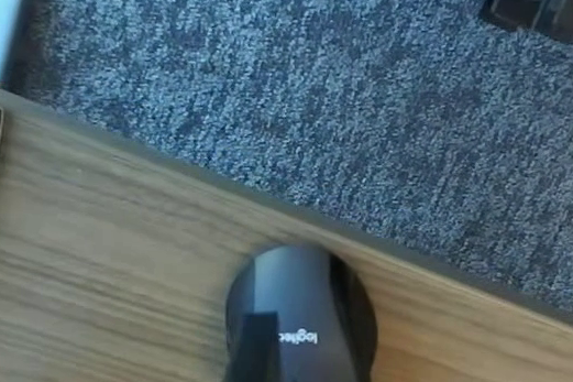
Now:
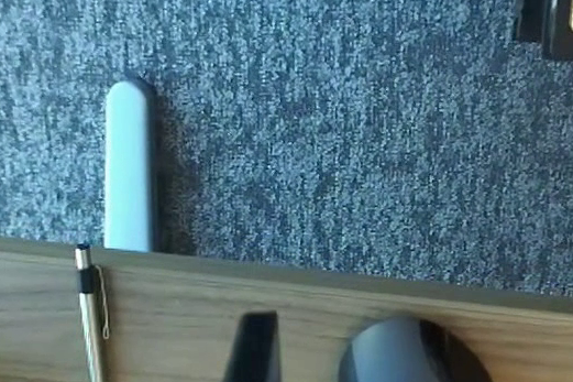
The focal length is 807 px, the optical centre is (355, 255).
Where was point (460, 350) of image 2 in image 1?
[360, 294]
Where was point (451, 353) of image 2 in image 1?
[352, 295]
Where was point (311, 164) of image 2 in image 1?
[183, 100]
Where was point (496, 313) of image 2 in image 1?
[403, 268]
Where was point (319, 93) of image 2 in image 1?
[212, 31]
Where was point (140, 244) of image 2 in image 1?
out of view
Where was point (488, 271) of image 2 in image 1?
hidden
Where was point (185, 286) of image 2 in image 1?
[93, 157]
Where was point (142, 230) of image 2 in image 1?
out of view
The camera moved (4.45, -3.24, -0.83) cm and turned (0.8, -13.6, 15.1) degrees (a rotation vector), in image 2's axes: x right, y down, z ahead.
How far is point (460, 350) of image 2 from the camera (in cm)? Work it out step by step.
Match in image 1: (360, 294)
Lens distortion: small
Without the rotation = (360, 294) rotated by (-0.8, 13.6, -15.1) degrees = (565, 278)
Shift in x = 565 - 460 = 105 px
Pixels from centre = 565 - 355 = 210 px
Depth = (focal length × move right - pixels from centre × move ahead) / shift = (807 × 4.45 - 210 × (-0.83)) / 105 = (3591.15 - (-174.3)) / 105 = 3765.45 / 105 = 35.9 cm
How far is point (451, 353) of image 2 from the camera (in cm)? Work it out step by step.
Match in image 1: (352, 295)
Lens distortion: small
Without the rotation = (352, 295) rotated by (-0.8, 13.6, -15.1) degrees = (557, 281)
Shift in x = 557 - 451 = 106 px
Pixels from centre = 557 - 355 = 202 px
Depth = (focal length × move right - pixels from centre × move ahead) / shift = (807 × 4.45 - 202 × (-0.83)) / 106 = (3591.15 - (-167.66)) / 106 = 3758.81 / 106 = 35.5 cm
